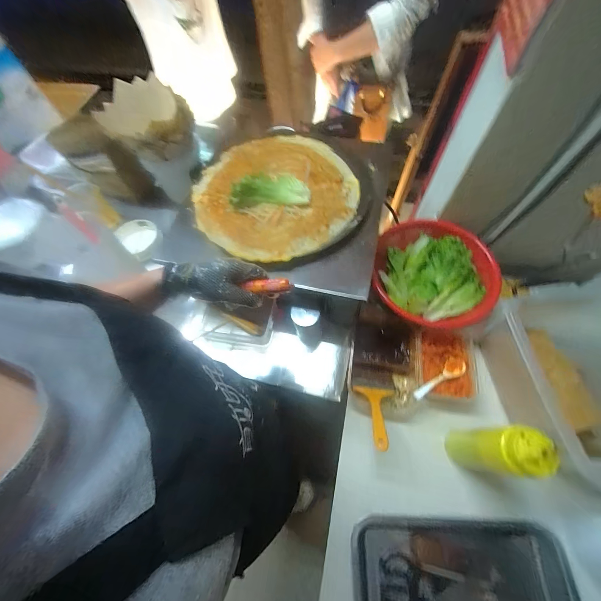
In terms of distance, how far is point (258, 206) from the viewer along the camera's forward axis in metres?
0.578

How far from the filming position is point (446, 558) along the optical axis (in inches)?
19.24

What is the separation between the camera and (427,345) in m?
0.629

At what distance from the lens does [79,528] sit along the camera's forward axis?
137 millimetres

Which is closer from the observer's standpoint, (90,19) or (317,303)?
(317,303)

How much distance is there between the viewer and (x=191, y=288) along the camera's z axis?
37.6 cm

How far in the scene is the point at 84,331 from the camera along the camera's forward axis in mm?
228

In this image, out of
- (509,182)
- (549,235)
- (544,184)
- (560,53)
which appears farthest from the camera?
(549,235)

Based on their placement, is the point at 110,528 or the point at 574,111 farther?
the point at 574,111

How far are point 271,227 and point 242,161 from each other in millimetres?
210

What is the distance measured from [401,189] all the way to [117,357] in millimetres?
1221

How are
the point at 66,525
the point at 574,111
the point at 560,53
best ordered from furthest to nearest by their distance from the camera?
the point at 574,111
the point at 560,53
the point at 66,525

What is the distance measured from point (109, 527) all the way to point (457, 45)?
1.043 metres

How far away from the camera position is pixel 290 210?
583 mm

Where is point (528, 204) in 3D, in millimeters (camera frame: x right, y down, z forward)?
(482, -202, 582)

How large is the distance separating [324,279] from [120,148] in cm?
67.3

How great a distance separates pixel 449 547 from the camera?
0.494 meters

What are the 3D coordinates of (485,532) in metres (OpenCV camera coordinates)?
(0.328, 0.411, 0.488)

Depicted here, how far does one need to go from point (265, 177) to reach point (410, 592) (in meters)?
0.817

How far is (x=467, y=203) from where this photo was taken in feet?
2.215

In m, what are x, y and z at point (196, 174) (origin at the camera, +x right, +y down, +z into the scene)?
(-0.317, -0.384, 0.840)

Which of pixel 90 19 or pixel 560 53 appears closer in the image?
pixel 560 53

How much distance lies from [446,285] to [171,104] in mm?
860
